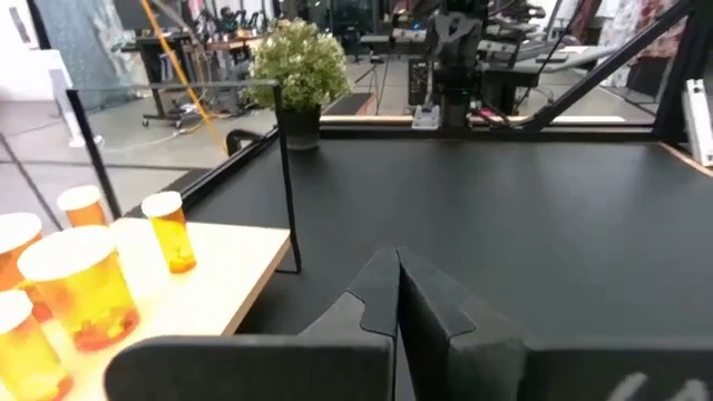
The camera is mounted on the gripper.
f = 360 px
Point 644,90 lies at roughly 3.67 m from the camera.
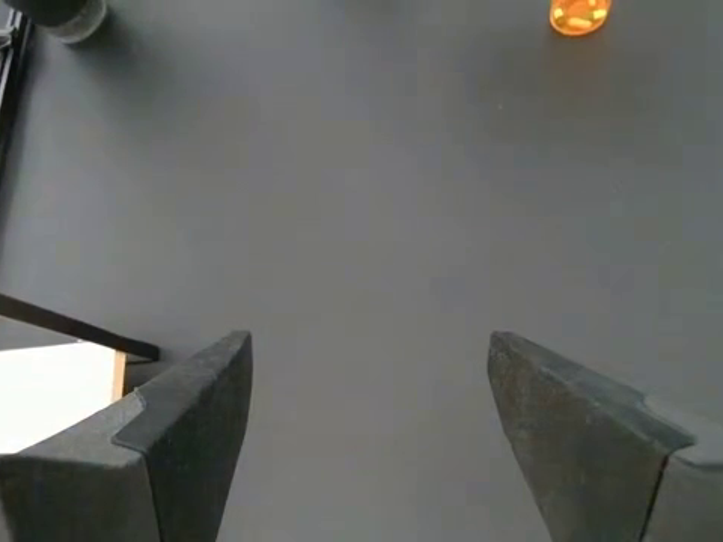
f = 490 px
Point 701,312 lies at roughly 0.29 m from the camera.
